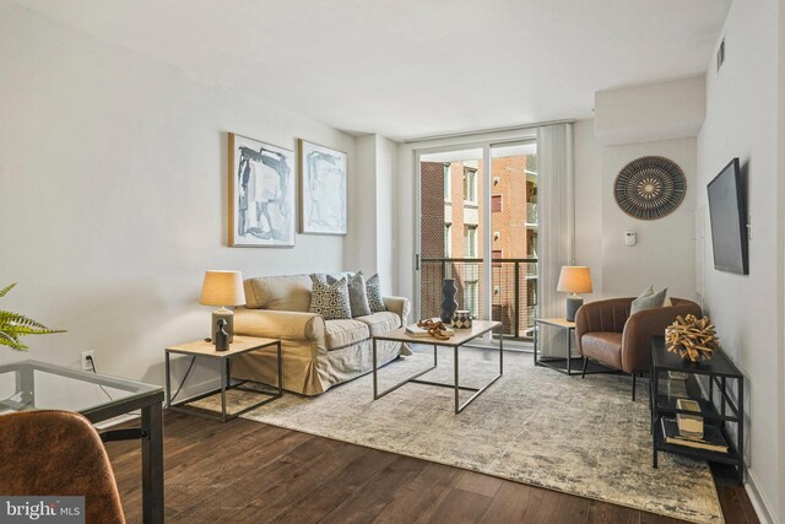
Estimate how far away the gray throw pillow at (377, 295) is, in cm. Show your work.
Edge pixels: (371, 276), (378, 312)
True size ≈ 37.6 cm
Apparent size = √((378 − 371)² + (312 − 276)²) = 37 px
Focal length ≈ 490 px
Depth = focal length × true size ÷ apparent size = 490 × 37.6 ÷ 37 = 497.9 cm
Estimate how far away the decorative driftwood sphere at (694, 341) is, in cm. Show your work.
Edge pixels: (664, 338), (718, 338)
True size ≈ 28.2 cm
Apparent size = 718 − 664 = 54 px
Depth = focal length × true size ÷ apparent size = 490 × 28.2 ÷ 54 = 255.9 cm
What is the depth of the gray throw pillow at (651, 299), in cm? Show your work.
Edge pixels: (630, 304), (667, 295)
True size ≈ 29.8 cm
Apparent size = √((667 − 630)² + (304 − 295)²) = 38 px
Depth = focal length × true size ÷ apparent size = 490 × 29.8 ÷ 38 = 384.3 cm
